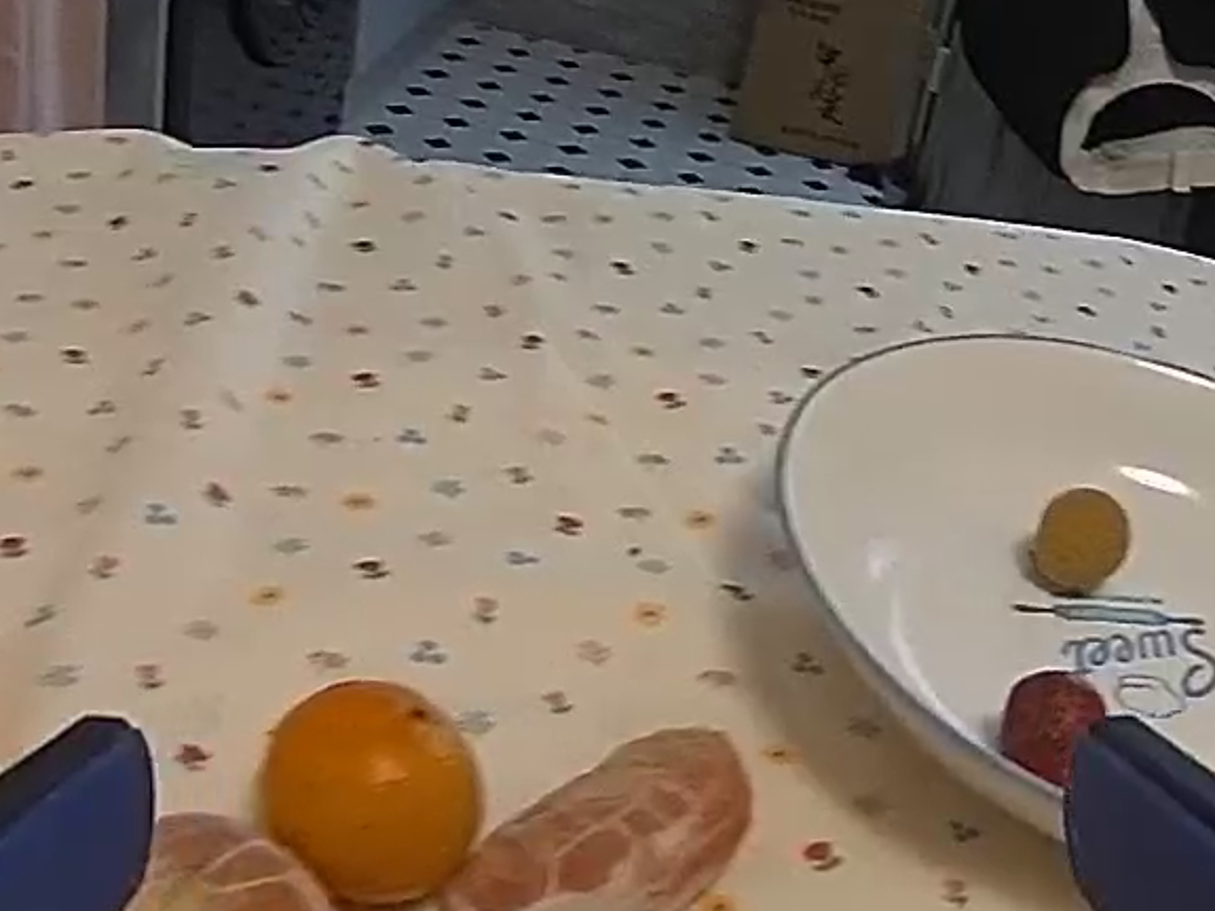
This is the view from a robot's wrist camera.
In the image, which direction should the orange fruit near (368, 787) be nudged to increase its distance from the yellow-brown round fruit near (1082, 531), right or left?

left

If two balls were rolled at equal speed straight from the camera, one to the yellow-brown round fruit near (1082, 531) and one to the orange fruit near (368, 787), which object would be hit later, the orange fruit near (368, 787) or the yellow-brown round fruit near (1082, 531)?

the yellow-brown round fruit

Does a tool sliding straight from the yellow-brown round fruit near (1082, 531) to the orange fruit near (368, 787) move toward the image's left edge?

yes

Towing the yellow-brown round fruit near (1082, 531) and the orange fruit near (368, 787) away from the lens together, is the yellow-brown round fruit near (1082, 531) the trailing one?

no

For a loop over y counting up from 0 in top-left-origin pixel coordinates, which is reached first, the orange fruit near (368, 787) or the yellow-brown round fruit near (1082, 531)?

the yellow-brown round fruit

